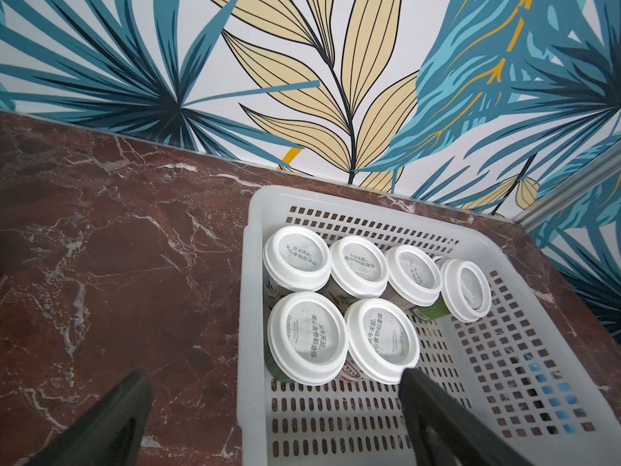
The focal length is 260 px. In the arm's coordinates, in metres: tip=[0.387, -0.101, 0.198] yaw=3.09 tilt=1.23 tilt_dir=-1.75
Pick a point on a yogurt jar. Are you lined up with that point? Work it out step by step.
Yogurt jar: pixel (307, 329)
Where the gripper would land if it went straight down: (202, 441)
Error right in the picture ≈ 0.068 m
Error up in the picture ≈ 0.069 m
Picture right, in the arm's axes = (cos(yaw), sin(yaw)) = (cos(3.09), sin(3.09)) = (-0.999, 0.052)
Picture up, in the arm's axes = (-sin(yaw), cos(yaw)) = (-0.052, -0.999)
Move = error right · picture right + error up · picture up = 0.068 · (-0.999, 0.052) + 0.069 · (-0.052, -0.999) = (-0.072, -0.065) m
Goal = tip + move = (0.387, -0.101) + (-0.072, -0.065) = (0.315, -0.166) m
Length of the move = √((-0.072)² + (-0.065)²) = 0.097 m
Lined up (within 0.02 m)? 0.097 ≥ 0.02, so no
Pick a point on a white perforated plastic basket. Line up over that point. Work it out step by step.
White perforated plastic basket: pixel (504, 363)
Where the gripper would land if it went straight down: (202, 441)
Error right in the picture ≈ 0.339 m
Error up in the picture ≈ 0.076 m
Picture right, in the arm's axes = (cos(yaw), sin(yaw)) = (cos(3.09), sin(3.09)) = (-0.999, 0.052)
Picture up, in the arm's axes = (-sin(yaw), cos(yaw)) = (-0.052, -0.999)
Move = error right · picture right + error up · picture up = 0.339 · (-0.999, 0.052) + 0.076 · (-0.052, -0.999) = (-0.343, -0.058) m
Goal = tip + move = (0.387, -0.101) + (-0.343, -0.058) = (0.044, -0.159) m
Length of the move = √((-0.343)² + (-0.058)²) = 0.348 m
Lined up before moving (within 0.02 m)? 0.348 ≥ 0.02, so no
